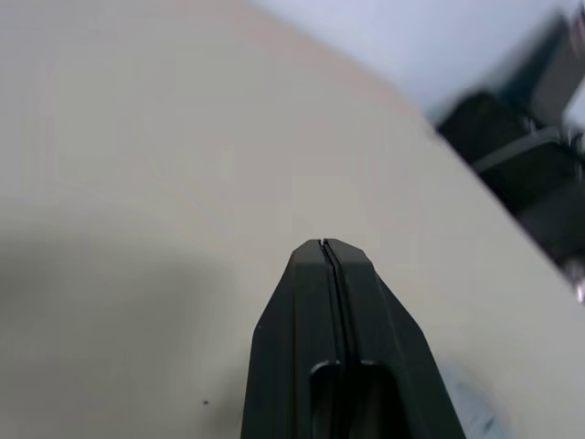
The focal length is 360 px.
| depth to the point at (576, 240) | 82 centimeters |
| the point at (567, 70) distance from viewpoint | 85 centimeters |
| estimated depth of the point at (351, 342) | 6 centimeters |
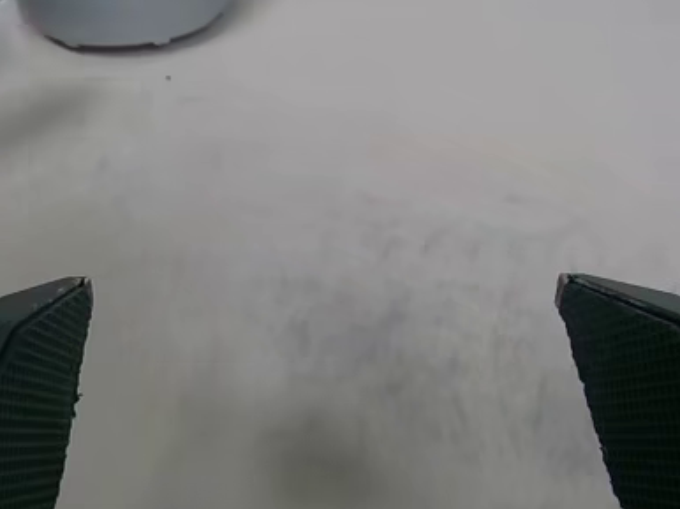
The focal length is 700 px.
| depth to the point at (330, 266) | 19 centimeters |
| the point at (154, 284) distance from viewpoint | 18 centimeters |
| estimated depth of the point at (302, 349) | 17 centimeters |
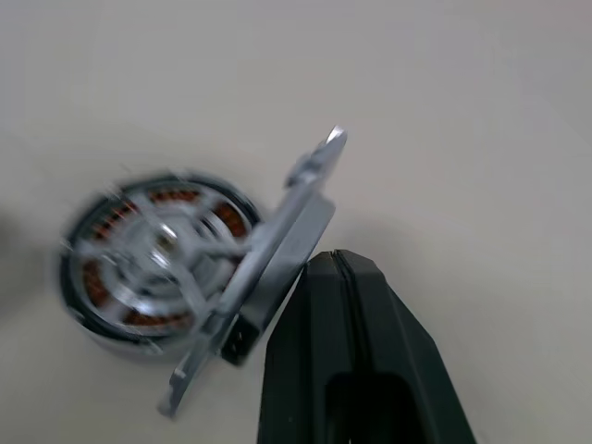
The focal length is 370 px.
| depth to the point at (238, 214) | 17 centimeters |
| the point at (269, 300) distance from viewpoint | 8 centimeters |
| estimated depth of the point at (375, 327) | 6 centimeters |
